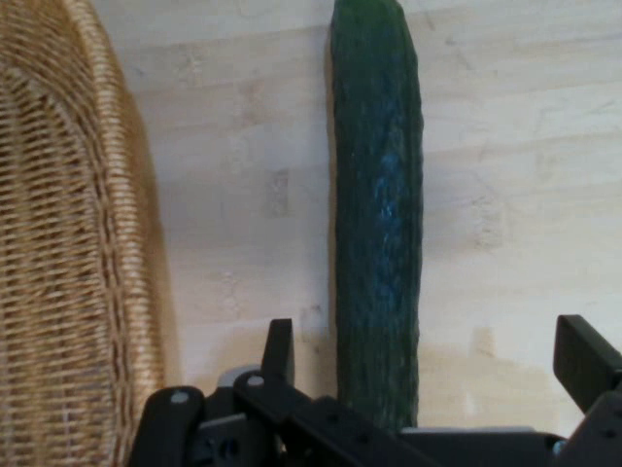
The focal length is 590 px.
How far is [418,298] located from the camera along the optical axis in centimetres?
24.4

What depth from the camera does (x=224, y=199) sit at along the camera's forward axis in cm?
28.5

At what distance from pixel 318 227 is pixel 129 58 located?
0.133 meters

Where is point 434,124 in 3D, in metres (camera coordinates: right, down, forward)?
(0.058, -0.052, 0.279)

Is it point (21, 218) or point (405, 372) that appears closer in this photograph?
point (405, 372)

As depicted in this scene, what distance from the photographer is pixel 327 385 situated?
26.3 centimetres

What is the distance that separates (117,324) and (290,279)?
8.2cm

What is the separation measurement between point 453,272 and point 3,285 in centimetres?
21.3

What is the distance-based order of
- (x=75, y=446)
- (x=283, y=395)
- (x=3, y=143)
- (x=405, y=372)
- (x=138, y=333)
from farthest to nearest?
(x=3, y=143) → (x=75, y=446) → (x=405, y=372) → (x=138, y=333) → (x=283, y=395)

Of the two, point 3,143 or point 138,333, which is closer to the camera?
point 138,333

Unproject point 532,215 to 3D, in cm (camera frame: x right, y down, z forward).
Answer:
(9.9, -0.8, 26.6)

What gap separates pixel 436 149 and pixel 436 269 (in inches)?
2.24

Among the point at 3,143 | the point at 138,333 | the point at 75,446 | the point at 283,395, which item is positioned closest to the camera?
the point at 283,395

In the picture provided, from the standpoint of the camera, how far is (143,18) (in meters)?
0.308

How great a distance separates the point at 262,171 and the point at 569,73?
150 millimetres

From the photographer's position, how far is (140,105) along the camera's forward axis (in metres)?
0.299

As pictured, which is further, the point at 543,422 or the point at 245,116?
the point at 245,116

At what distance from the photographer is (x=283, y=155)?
0.935ft

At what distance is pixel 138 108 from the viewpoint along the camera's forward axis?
0.299 m

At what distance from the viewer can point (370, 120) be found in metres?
0.242

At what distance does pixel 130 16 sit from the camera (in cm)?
30.9

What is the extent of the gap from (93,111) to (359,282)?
157mm

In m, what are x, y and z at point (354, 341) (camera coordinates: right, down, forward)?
(0.017, 0.043, 0.235)
